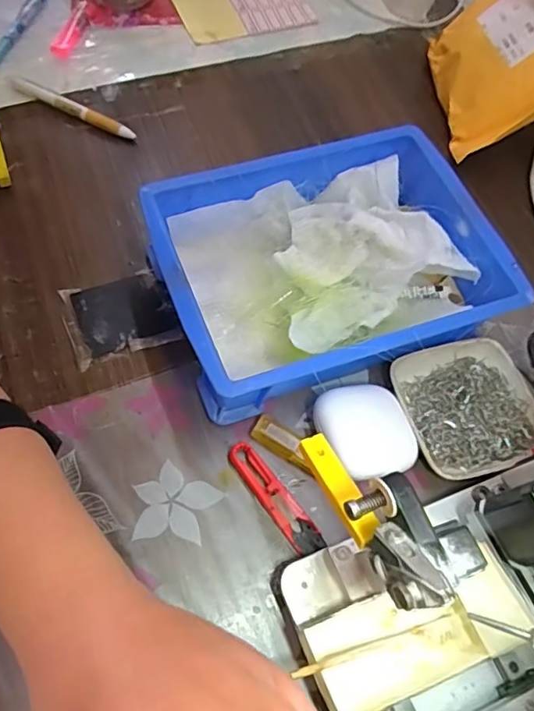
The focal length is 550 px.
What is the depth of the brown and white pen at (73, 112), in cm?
53.8
